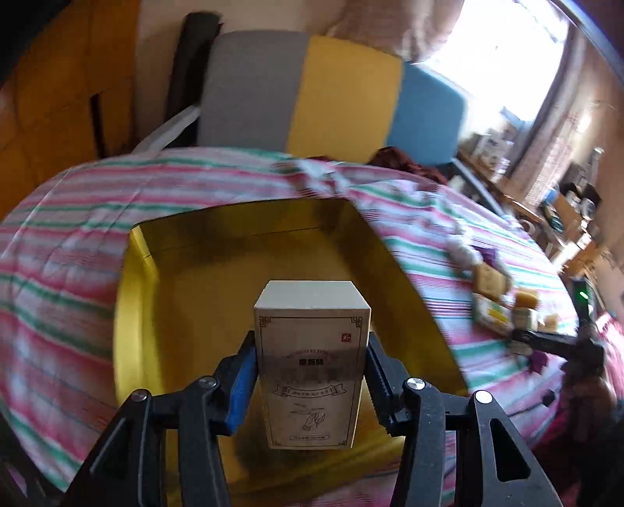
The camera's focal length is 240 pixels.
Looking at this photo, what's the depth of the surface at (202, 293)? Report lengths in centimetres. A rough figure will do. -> 23 cm
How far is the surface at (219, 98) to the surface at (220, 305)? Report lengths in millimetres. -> 869 mm
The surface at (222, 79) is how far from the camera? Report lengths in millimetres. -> 636 mm
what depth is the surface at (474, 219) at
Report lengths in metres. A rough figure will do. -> 0.51 m
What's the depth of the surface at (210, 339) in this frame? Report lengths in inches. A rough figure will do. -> 8 in
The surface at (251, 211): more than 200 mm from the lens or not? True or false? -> true
